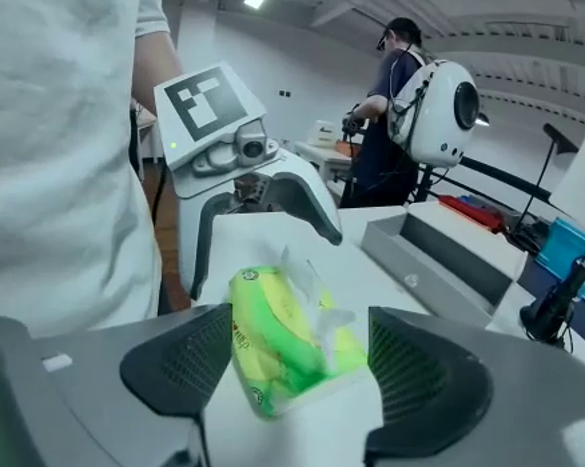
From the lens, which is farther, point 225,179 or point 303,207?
point 303,207

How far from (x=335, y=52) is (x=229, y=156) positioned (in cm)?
425.3

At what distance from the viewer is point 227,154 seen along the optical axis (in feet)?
0.52

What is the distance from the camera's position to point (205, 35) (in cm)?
199.2

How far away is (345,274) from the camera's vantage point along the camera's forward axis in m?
0.31

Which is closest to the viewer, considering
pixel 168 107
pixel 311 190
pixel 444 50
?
pixel 168 107

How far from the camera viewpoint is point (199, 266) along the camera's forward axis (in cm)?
15.6

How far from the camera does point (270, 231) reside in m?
0.39

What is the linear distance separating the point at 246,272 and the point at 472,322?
0.28 m

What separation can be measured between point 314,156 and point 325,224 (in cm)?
127.0

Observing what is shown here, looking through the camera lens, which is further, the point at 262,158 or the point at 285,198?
the point at 285,198

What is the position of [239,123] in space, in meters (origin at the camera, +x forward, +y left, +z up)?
(0.146, 0.043, 0.088)

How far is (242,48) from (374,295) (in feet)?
12.46

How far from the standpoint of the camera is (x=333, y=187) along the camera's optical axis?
2919 millimetres

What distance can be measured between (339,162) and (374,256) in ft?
3.46

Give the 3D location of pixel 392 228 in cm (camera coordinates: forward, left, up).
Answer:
(38.7, -20.3, 0.7)

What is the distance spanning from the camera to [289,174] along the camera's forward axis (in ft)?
0.61

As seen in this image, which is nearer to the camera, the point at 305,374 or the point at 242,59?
the point at 305,374

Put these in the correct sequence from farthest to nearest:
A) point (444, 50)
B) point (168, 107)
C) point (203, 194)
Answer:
point (444, 50) → point (203, 194) → point (168, 107)

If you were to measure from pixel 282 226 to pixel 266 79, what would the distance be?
351.9 cm

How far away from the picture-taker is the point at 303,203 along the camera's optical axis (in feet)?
0.65

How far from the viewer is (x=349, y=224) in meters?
0.45

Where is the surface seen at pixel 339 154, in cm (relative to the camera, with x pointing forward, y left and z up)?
(139.8, -35.3, 58.7)
